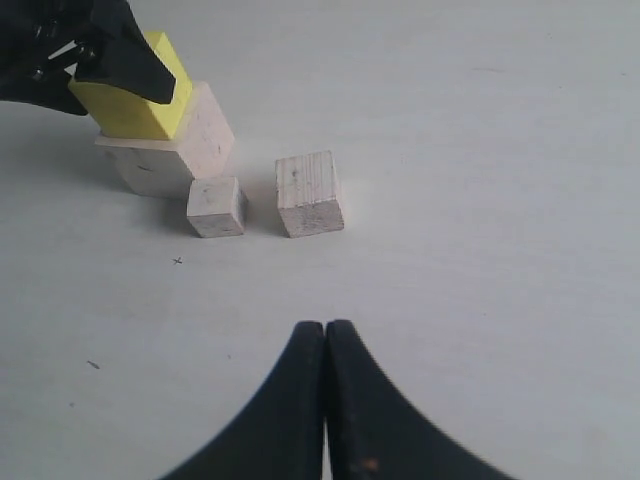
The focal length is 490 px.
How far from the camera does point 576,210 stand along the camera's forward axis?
392 millimetres

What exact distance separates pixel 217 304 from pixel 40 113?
354mm

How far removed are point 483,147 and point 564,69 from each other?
117mm

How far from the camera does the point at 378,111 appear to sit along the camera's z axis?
0.48 meters

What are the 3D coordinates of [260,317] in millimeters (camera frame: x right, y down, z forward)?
(-46, 79, 399)

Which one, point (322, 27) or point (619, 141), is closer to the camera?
point (619, 141)

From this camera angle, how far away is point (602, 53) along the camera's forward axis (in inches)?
18.41

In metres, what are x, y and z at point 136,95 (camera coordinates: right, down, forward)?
(-0.133, -0.091, 0.363)

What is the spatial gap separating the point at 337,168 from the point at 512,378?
22.8 cm

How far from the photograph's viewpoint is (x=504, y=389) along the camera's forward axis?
0.34 m

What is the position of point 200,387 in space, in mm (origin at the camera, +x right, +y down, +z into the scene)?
(-90, 128, 380)

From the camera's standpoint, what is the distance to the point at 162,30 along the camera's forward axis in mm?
618

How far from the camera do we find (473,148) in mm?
441

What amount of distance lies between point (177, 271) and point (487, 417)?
0.27 meters

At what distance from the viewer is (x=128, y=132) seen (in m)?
0.41

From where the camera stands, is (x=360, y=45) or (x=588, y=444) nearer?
(x=588, y=444)

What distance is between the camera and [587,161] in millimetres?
412

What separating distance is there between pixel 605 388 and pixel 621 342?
35 millimetres

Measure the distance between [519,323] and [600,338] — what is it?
0.05 meters

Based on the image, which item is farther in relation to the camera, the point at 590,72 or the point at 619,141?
the point at 590,72

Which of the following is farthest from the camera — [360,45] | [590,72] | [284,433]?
[360,45]

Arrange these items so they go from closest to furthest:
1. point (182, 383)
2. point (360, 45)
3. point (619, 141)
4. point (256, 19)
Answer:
1. point (182, 383)
2. point (619, 141)
3. point (360, 45)
4. point (256, 19)

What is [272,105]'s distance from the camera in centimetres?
51.7
